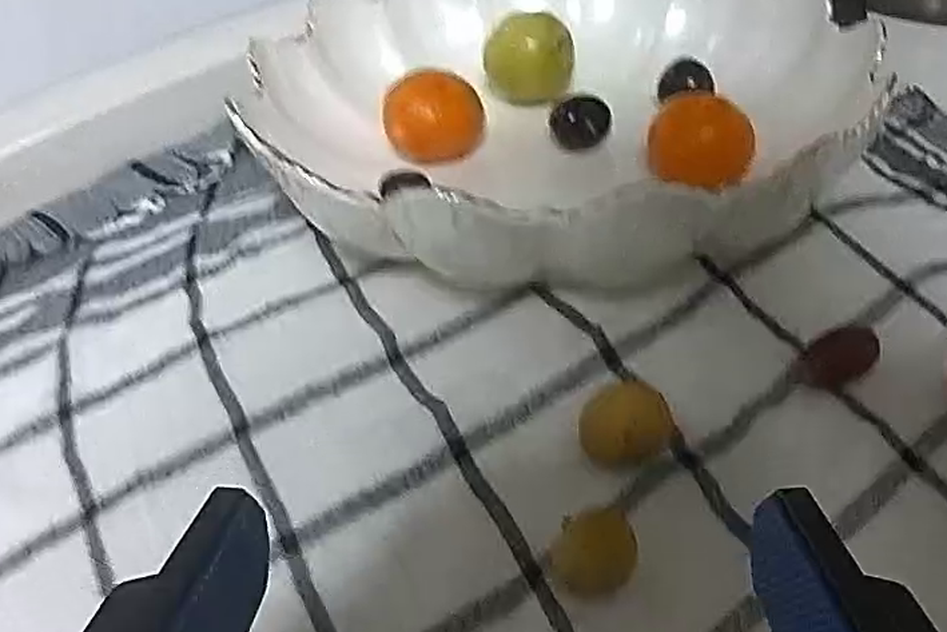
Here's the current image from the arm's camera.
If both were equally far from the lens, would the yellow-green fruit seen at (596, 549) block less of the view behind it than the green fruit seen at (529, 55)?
Yes.

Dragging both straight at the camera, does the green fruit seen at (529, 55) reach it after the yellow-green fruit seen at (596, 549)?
Yes.

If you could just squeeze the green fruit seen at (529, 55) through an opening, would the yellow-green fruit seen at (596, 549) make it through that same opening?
Yes.

